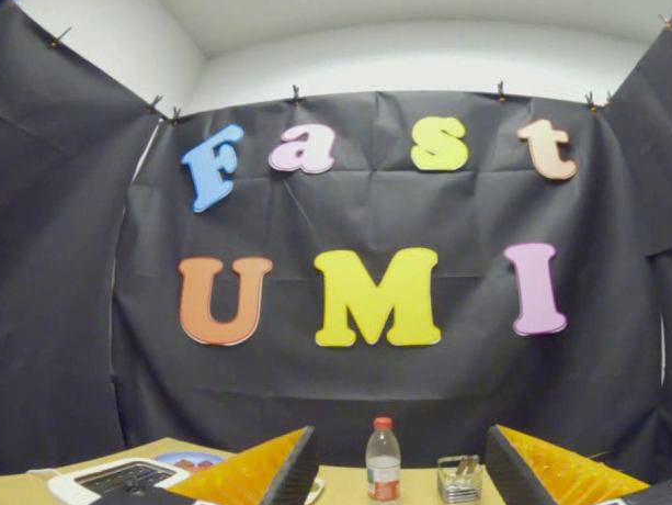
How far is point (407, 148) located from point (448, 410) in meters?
0.931

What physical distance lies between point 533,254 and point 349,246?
545 mm

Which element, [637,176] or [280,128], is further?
[280,128]

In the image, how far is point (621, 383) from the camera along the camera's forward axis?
2.291ft

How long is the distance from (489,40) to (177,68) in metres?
1.637

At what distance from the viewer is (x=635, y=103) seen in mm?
739

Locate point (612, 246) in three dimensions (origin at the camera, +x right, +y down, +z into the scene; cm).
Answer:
(81.7, -3.7, 82.4)

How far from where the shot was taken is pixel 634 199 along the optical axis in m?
0.826

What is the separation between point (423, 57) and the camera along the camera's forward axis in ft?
4.308

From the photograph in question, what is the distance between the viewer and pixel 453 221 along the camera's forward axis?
1.014 metres

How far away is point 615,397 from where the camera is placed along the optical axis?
0.691 meters

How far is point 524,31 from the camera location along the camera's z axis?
49.90 inches

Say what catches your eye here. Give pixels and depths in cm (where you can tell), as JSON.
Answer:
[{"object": "plastic water bottle", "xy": [384, 464]}, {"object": "blue-rimmed plate", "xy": [188, 460], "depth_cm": 64.4}, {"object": "white toaster", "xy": [111, 479]}, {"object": "small wire holder", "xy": [458, 481]}]

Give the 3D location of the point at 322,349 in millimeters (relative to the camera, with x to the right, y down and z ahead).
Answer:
(-44, 307, 956)

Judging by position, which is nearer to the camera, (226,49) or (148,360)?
(148,360)

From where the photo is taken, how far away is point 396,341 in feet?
3.043

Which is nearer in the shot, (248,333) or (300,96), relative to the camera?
(248,333)

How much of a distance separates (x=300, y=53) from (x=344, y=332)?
5.107 ft
